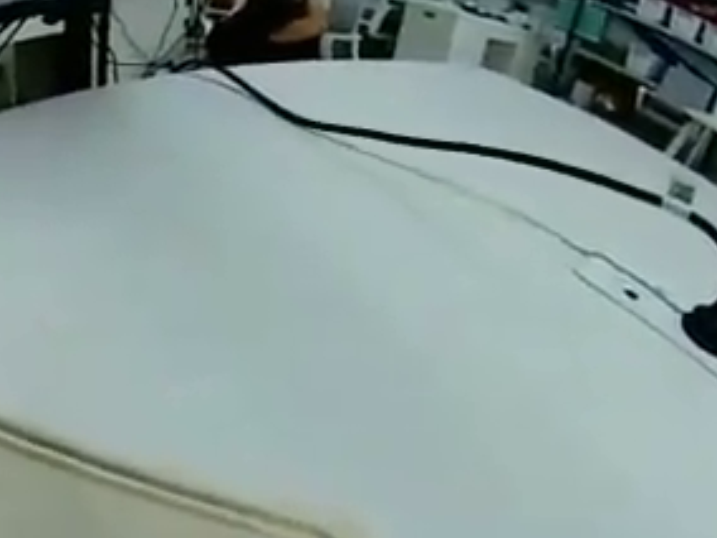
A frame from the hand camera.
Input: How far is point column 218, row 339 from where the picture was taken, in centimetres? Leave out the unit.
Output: 19.2
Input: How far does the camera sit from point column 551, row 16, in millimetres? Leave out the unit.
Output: 3774
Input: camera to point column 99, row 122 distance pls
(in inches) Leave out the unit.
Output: 14.9
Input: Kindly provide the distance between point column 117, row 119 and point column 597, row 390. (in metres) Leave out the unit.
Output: 0.383
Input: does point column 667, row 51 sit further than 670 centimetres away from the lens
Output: No
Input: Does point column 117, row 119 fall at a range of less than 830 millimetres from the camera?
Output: Yes
